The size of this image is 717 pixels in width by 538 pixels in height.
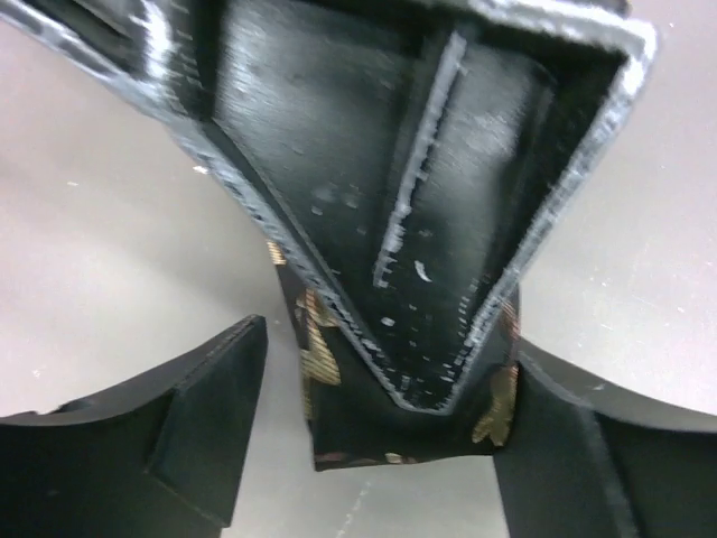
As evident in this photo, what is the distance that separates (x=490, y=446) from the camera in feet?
0.357

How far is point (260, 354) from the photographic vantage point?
0.145m

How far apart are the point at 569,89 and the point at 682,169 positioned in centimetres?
11.9

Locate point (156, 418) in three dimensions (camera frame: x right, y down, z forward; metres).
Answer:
(-0.036, 0.026, 0.076)

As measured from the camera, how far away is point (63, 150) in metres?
0.187

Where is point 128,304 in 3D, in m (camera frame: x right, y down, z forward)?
(-0.095, 0.014, 0.174)

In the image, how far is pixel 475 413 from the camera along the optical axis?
10.2cm

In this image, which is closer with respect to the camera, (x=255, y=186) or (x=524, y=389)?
(x=255, y=186)

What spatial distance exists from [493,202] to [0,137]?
22.2 cm

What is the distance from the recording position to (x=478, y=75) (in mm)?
65

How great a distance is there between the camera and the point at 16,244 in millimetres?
185

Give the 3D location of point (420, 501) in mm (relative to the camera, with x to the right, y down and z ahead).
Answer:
(19, 80, 150)

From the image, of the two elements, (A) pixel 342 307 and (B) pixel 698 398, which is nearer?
(A) pixel 342 307

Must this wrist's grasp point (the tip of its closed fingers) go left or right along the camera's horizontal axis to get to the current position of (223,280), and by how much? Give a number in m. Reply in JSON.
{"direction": "left", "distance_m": 0.056}

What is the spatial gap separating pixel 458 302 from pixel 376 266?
0.018m

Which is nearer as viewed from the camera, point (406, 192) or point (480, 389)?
point (406, 192)

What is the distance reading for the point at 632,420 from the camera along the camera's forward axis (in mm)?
63

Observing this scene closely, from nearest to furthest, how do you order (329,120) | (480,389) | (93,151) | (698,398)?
(329,120) → (480,389) → (698,398) → (93,151)

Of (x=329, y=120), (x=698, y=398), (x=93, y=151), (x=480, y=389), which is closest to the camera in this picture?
(x=329, y=120)

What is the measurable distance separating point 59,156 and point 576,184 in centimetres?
20.6

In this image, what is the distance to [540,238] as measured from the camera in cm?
7.6

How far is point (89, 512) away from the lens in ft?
0.204

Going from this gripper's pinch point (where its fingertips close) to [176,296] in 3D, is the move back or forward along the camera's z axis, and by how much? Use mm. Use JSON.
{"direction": "forward", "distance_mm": 23}

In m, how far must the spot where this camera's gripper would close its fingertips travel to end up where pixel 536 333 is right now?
0.059

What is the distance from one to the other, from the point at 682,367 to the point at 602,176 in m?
0.070

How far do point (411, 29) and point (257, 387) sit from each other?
11.5 centimetres

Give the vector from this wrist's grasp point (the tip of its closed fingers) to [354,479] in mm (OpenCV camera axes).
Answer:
(-4, 55, 5)
